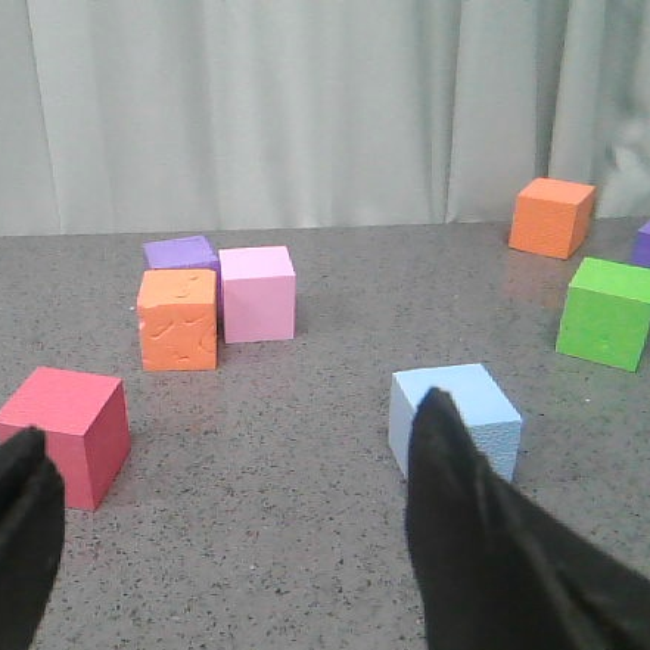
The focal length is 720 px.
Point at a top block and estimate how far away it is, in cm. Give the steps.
Position in the image: (551, 210)
Edge pixels: (545, 254), (559, 180)
Size in the image = sqrt((559 - 545)^2 + (254 - 180)^2) = 75 px
Real size: about 8.0 cm
Distance = focal length * real size / size in the image = 720 * 8.0 / 75 = 76.8 cm
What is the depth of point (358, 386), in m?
0.557
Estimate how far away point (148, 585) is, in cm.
40.1
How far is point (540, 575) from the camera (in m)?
0.076
